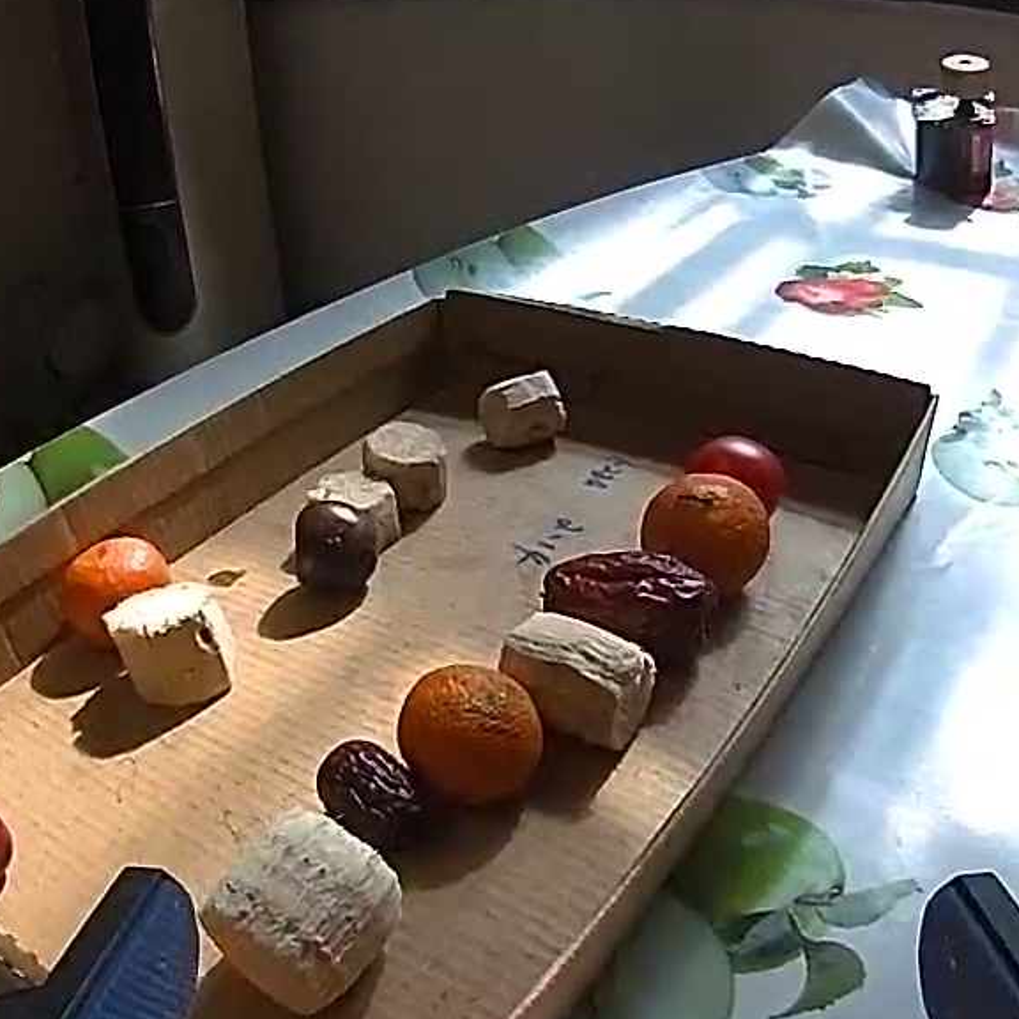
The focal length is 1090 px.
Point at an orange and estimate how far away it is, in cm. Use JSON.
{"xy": [467, 726], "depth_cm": 23.0}
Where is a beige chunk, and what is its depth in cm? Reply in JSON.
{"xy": [310, 901], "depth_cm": 18.9}
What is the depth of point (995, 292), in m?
0.520
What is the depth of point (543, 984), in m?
0.165
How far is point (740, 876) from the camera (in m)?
0.227
